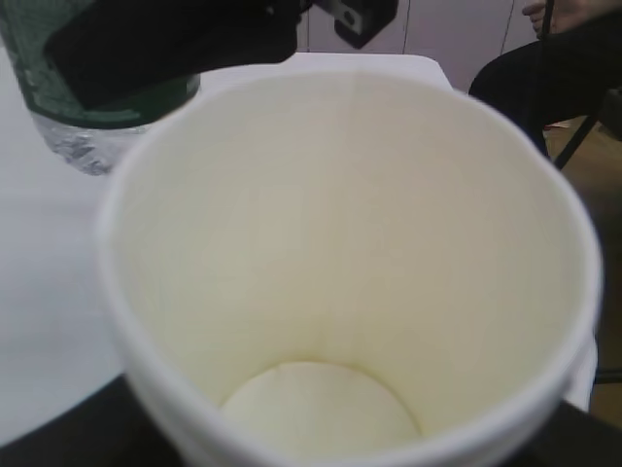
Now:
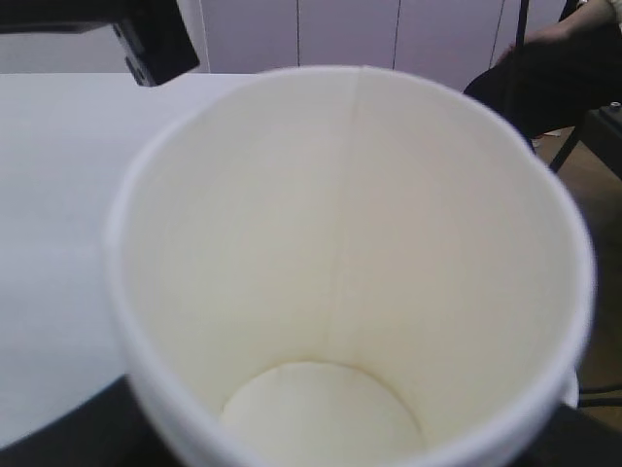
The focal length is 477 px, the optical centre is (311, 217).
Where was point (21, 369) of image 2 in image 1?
[54, 319]
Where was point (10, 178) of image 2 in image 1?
[33, 144]
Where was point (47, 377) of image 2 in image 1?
[79, 326]
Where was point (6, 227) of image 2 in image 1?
[32, 189]
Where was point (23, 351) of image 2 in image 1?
[55, 303]
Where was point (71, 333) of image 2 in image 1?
[101, 287]
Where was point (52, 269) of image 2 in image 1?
[80, 228]
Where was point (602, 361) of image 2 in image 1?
[606, 350]
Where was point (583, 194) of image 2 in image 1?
[592, 185]
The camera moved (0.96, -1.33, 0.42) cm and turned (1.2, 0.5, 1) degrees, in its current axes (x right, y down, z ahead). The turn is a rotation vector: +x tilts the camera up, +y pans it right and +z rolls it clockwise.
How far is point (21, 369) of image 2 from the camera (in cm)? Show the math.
In image 1: (54, 319)
Lens distortion: small
Corrected for the turn = (54, 319) rotated by (-1.2, -0.5, -1) degrees = (49, 335)
Shift in y = 335 − 369 = -34 px
Pixels from centre = 335 − 217 = 118 px
Depth = (focal length × move down − pixels from centre × move ahead) ÷ shift = (477 × (-1.33) − 118 × 0.42) ÷ (-34) = (-634.41 − 49.56) ÷ (-34) = -683.97 ÷ (-34) = 20.1 cm
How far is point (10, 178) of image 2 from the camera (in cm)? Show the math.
In image 1: (33, 144)
Lens distortion: small
Corrected for the turn = (33, 144) rotated by (-1.2, -0.5, -1) degrees = (27, 159)
Shift in y = 159 − 178 = -19 px
Pixels from centre = 159 − 217 = -58 px
Depth = (focal length × move down − pixels from centre × move ahead) ÷ shift = (477 × (-1.33) − (-58) × 0.42) ÷ (-19) = (-634.41 − (-24.36)) ÷ (-19) = -610.05 ÷ (-19) = 32.1 cm
